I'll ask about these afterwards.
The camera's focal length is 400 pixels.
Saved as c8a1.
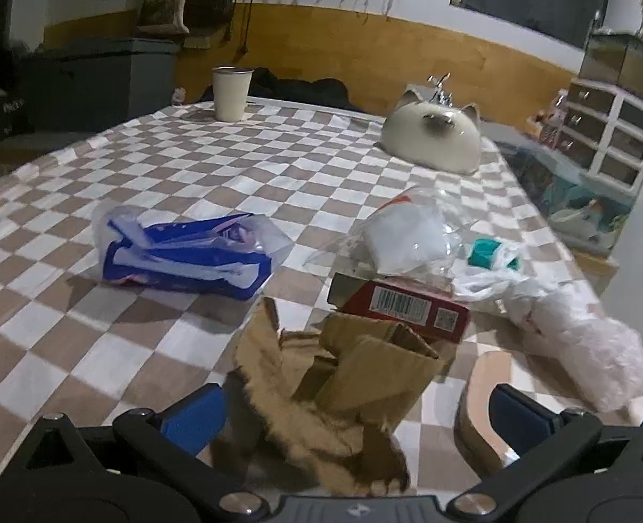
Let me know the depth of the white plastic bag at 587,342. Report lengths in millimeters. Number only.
210

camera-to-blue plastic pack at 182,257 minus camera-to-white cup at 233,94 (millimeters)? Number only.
-473

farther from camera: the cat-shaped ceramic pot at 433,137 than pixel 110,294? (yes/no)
yes

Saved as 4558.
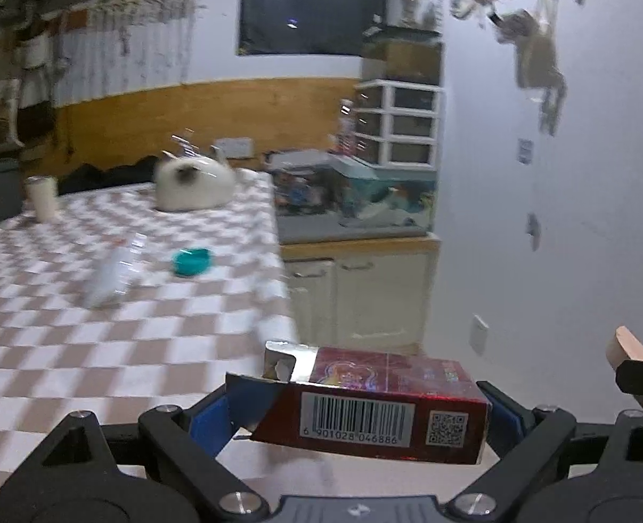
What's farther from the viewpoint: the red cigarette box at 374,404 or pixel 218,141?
pixel 218,141

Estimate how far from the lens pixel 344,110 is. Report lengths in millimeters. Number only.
1449

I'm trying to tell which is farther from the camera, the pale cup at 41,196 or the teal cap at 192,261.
pale cup

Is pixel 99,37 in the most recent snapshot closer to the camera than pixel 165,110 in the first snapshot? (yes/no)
no

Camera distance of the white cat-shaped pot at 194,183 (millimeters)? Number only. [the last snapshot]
749

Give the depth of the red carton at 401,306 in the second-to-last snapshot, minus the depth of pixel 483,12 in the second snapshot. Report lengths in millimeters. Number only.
-667

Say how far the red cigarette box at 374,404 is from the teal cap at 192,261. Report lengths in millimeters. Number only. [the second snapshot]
430

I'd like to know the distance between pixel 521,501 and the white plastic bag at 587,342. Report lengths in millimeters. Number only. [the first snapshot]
205

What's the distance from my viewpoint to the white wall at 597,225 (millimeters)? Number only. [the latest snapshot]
623

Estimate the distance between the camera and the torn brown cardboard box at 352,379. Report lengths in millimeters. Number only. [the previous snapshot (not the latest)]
157

